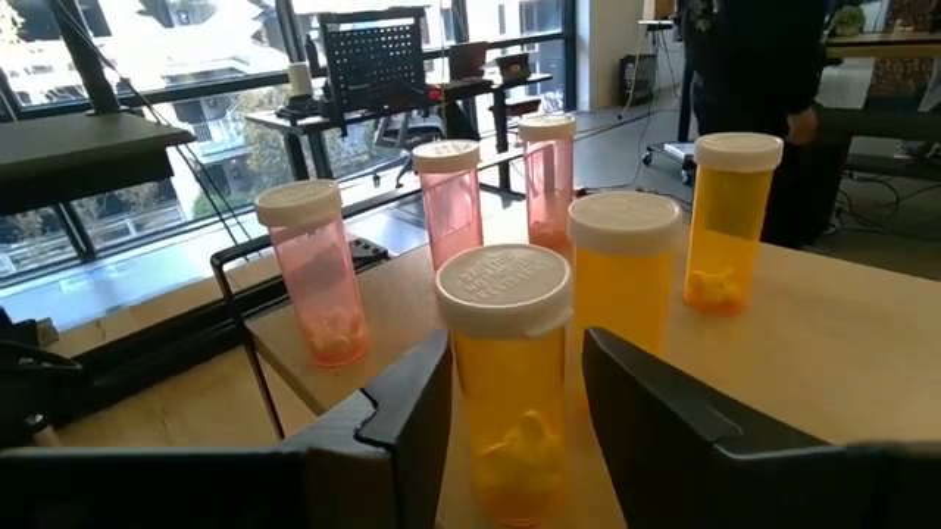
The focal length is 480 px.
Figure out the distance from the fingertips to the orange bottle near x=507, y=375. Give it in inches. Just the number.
0.7
